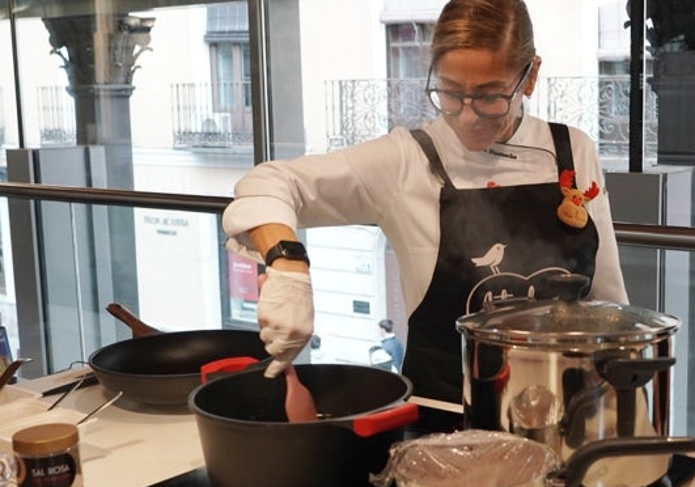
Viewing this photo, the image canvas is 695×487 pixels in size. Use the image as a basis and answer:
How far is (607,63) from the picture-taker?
3.33 m

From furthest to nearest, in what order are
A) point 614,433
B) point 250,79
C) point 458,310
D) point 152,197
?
point 250,79, point 152,197, point 458,310, point 614,433

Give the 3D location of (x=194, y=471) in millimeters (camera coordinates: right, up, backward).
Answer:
(-197, -297, -1432)

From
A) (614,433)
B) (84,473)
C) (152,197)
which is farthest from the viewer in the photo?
(152,197)

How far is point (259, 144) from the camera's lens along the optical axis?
4.25 metres

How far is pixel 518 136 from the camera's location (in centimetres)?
199

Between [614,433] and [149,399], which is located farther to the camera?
[149,399]

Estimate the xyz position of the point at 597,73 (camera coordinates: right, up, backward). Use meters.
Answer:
(0.78, 0.53, -3.35)

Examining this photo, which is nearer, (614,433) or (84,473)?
(614,433)

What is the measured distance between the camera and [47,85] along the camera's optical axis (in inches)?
205

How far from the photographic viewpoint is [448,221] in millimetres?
1951

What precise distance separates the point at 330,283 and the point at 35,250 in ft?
5.62

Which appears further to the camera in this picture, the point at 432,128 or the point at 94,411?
the point at 432,128

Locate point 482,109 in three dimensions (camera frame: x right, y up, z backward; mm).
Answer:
(236, 233, -1889)

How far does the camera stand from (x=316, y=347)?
3.76 meters

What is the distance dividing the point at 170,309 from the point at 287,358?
11.2 ft

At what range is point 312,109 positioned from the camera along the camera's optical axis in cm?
425

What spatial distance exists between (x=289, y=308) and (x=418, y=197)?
1.79 feet

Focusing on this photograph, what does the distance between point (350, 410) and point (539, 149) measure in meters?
0.76

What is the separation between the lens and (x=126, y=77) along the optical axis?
4.93 m

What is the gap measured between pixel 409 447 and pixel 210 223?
3481 millimetres

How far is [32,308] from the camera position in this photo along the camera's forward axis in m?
5.26

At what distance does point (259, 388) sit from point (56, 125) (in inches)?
163
